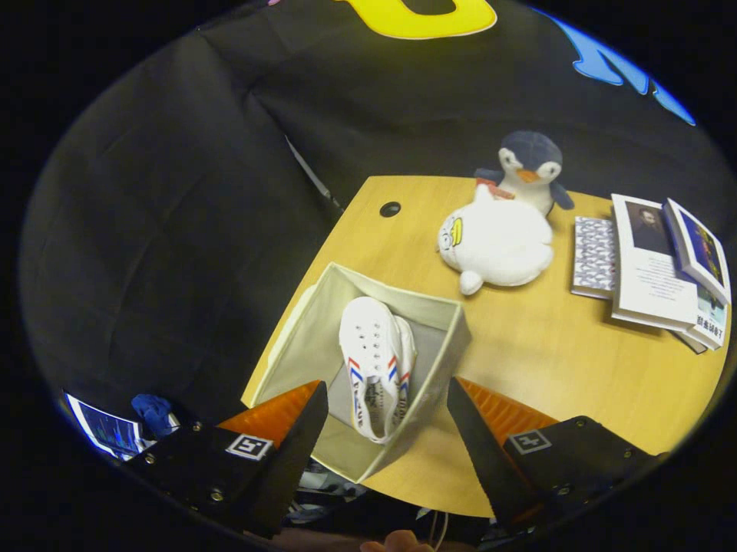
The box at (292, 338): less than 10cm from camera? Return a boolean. false
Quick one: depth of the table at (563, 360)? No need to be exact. Maybe 28cm.
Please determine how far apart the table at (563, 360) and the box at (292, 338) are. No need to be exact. Somewhere around 41cm.
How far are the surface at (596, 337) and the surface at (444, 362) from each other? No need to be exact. It comes to 29cm.
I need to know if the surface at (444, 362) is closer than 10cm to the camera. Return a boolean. false
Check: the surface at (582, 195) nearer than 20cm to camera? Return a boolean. false
